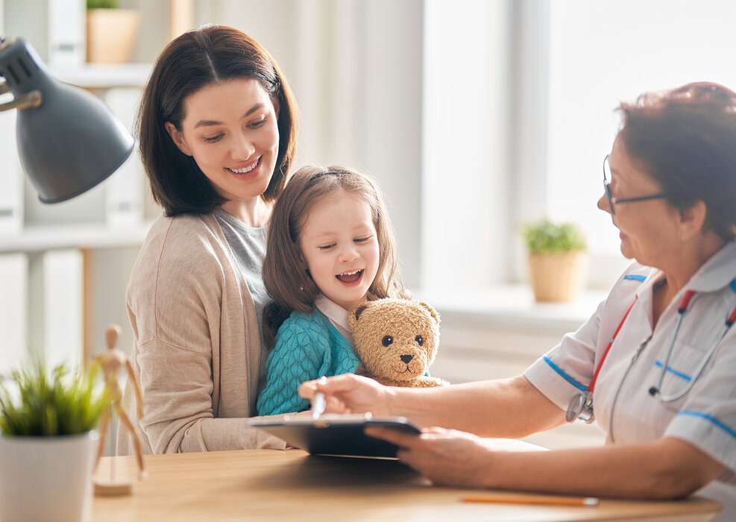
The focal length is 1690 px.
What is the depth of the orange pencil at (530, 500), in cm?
211.2
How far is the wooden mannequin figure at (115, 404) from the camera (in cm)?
210.1
